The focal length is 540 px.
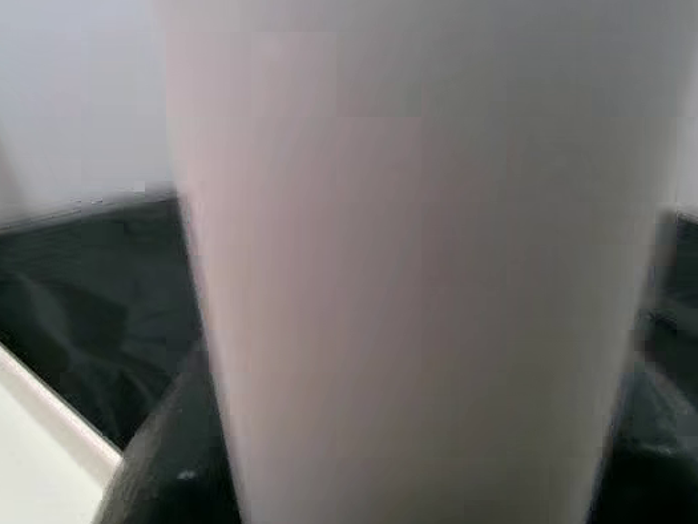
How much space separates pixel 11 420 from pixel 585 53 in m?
0.240

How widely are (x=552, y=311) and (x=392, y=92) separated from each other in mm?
27

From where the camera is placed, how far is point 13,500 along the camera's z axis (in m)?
0.183

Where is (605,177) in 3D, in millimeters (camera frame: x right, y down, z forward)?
(24, -8, 51)

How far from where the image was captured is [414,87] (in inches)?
1.77

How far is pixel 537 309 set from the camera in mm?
54

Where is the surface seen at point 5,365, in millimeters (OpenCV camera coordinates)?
(-144, 43, 222)

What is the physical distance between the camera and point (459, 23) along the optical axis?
0.044 meters

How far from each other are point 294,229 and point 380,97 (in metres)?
0.014

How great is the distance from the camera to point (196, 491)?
0.188 feet

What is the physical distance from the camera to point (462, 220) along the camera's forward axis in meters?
0.049

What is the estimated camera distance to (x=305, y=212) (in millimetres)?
50

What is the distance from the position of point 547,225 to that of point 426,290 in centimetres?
1.3

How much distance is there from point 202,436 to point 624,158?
2.08 inches

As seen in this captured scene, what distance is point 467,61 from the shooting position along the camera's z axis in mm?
45

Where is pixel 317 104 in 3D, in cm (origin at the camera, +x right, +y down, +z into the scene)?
(-0.3, -1.4, 4.6)

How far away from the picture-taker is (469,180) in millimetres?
48

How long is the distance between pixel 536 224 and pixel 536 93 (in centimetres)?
1.2
